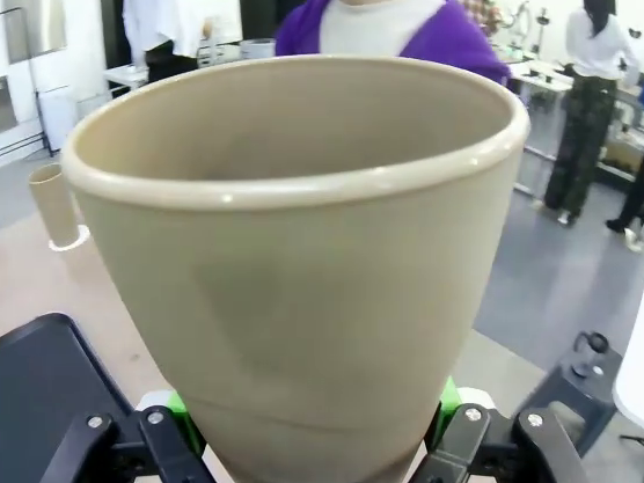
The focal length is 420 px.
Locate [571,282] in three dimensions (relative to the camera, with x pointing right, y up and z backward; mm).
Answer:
(1379, -225, -2038)

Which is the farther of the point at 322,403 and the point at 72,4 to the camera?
the point at 72,4

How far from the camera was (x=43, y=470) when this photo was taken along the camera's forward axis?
0.374m

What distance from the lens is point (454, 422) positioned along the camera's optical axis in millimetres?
93

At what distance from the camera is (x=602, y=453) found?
1174 millimetres

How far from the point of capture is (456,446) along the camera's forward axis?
0.278 ft

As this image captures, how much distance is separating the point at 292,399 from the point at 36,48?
13.681 feet

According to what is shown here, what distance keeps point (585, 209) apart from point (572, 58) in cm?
114.7

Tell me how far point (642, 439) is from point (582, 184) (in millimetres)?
1668

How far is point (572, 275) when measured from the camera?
2081mm

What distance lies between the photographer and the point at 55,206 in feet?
2.262

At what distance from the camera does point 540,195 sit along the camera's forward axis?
9.274 ft

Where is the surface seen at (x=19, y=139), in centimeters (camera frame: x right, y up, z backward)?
(-281.4, 94.8, -311.9)

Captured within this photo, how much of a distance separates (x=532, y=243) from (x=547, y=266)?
0.714 feet

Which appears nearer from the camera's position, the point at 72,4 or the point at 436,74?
the point at 436,74

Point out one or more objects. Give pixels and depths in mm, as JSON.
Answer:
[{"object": "cup", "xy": [301, 263], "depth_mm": 51}]

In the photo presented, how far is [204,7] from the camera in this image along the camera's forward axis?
2534 mm

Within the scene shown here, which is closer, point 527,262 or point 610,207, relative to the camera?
point 527,262
